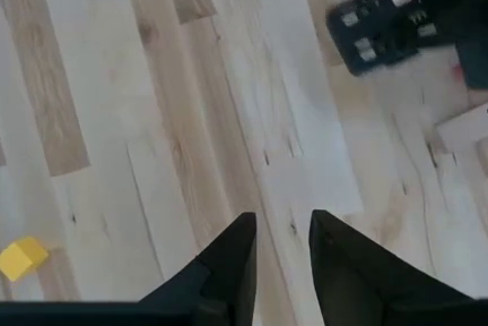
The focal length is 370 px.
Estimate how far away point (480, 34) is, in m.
0.24
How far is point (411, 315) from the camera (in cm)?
5.3
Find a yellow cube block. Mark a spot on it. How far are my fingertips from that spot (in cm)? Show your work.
Where the fingertips would meet: at (283, 228), depth ~ 10.9 cm
Yellow cube block: at (24, 255), depth ~ 36.4 cm
Ahead = object depth - fingertip depth = 36.4 - 10.9 = 25.5 cm
Right of the fingertips ~ -23.3 cm
Down from the fingertips ~ 7.1 cm
Straight-line distance = sqrt(ahead**2 + right**2 + down**2) = sqrt(25.5**2 + (-23.3)**2 + 7.1**2) = 35.3 cm
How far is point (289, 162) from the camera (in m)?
0.38
